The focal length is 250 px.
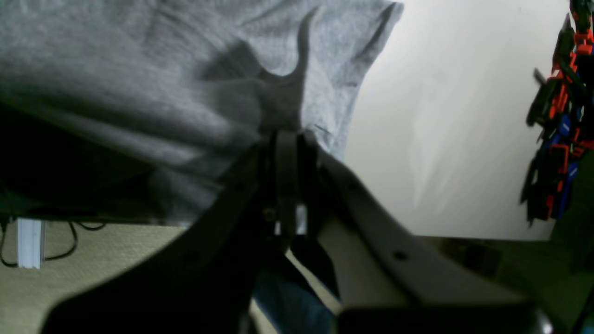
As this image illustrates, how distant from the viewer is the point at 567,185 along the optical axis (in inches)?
19.41

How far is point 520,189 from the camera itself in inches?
20.35

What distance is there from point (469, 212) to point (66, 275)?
4.026 feet

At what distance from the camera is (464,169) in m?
0.40

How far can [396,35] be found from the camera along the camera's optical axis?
271mm

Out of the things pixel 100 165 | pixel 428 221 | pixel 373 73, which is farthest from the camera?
pixel 428 221

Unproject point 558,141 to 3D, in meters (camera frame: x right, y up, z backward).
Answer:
(0.515, 0.052, -0.496)

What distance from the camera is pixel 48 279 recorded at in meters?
0.85

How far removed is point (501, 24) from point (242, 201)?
1.625 feet

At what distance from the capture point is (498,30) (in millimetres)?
375

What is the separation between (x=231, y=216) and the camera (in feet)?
0.23

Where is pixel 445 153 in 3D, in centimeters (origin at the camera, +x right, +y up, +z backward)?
(21.4, 2.0, -36.8)

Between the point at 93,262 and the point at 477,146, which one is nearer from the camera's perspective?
the point at 477,146

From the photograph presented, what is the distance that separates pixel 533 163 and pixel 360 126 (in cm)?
49.0

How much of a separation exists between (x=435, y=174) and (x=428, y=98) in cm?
11.2

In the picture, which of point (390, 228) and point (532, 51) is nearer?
point (390, 228)

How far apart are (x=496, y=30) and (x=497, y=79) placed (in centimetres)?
7.3

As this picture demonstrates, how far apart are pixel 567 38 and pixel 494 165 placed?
30.8 cm

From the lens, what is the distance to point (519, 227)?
1.782 feet

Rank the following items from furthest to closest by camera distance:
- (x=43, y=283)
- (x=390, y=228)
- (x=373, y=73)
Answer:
(x=43, y=283) > (x=373, y=73) > (x=390, y=228)

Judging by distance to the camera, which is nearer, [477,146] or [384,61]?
[384,61]

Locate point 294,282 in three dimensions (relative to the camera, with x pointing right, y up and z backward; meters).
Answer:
(-0.012, -0.379, -0.836)

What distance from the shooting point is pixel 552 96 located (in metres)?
0.46
